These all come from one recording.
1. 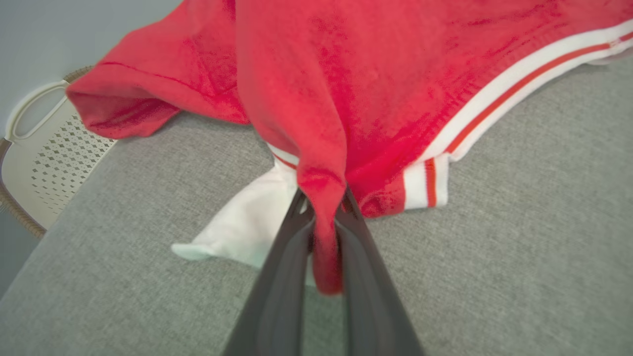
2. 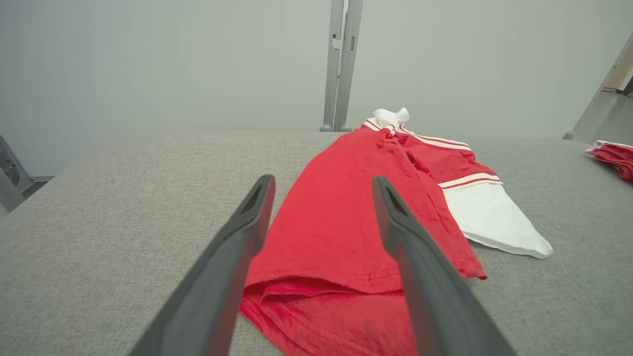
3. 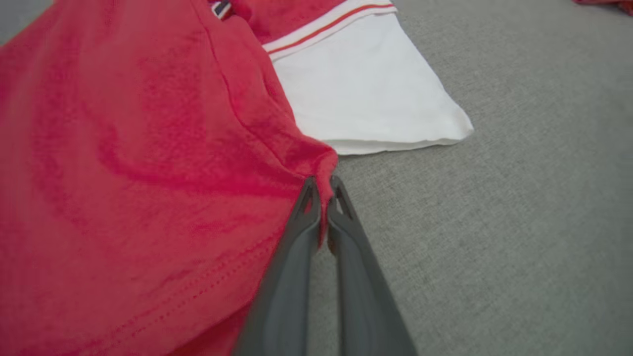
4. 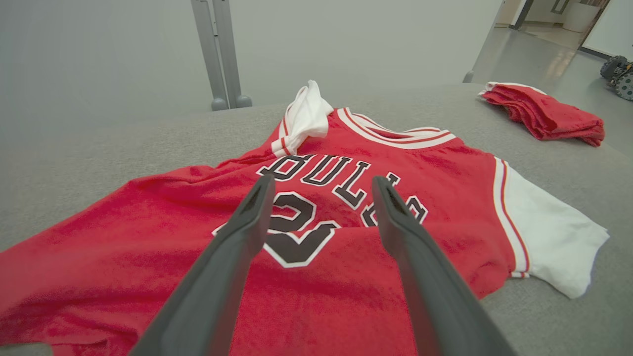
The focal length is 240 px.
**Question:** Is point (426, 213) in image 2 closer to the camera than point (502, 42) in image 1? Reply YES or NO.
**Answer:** NO

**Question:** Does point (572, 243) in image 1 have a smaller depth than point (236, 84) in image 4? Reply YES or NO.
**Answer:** YES

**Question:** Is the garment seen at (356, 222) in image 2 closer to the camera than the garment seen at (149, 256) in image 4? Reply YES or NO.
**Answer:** NO

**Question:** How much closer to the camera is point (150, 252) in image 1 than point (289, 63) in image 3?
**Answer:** 37 millimeters

